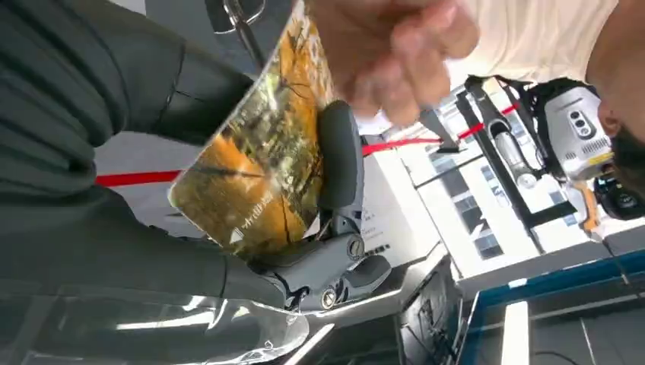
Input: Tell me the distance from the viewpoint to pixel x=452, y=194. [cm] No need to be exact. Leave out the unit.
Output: 480
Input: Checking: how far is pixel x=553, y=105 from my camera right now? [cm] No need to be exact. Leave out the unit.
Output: 141
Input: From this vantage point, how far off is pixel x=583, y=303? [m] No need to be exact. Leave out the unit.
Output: 3.05
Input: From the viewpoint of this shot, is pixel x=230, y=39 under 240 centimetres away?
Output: yes
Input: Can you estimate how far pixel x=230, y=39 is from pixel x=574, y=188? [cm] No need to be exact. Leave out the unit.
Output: 189
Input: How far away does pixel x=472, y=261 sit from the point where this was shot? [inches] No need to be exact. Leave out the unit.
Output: 188
